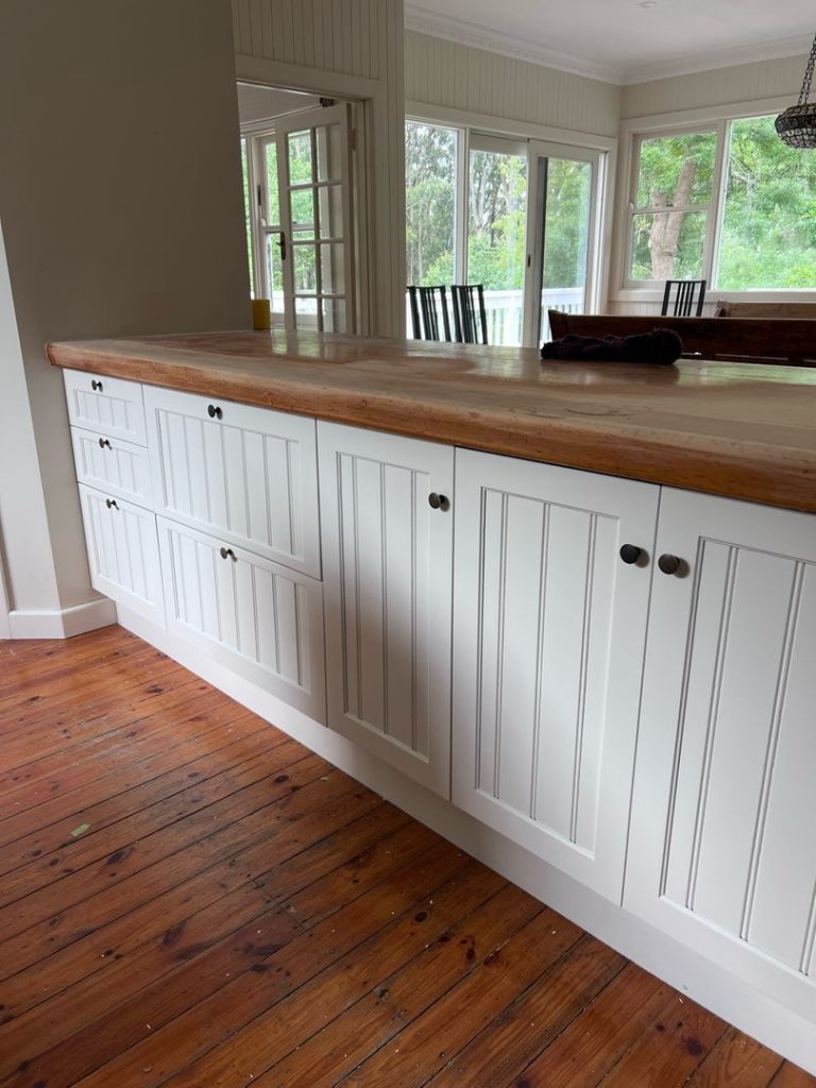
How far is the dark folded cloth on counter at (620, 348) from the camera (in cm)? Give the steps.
Edges: (541, 348), (682, 347)
True size ≈ 29.6 cm
Size in the image = √((682 − 541)² + (348 − 347)²) = 141 px
Focal length ≈ 810 px
Depth = focal length × true size / size in the image = 810 × 29.6 / 141 = 170.0 cm
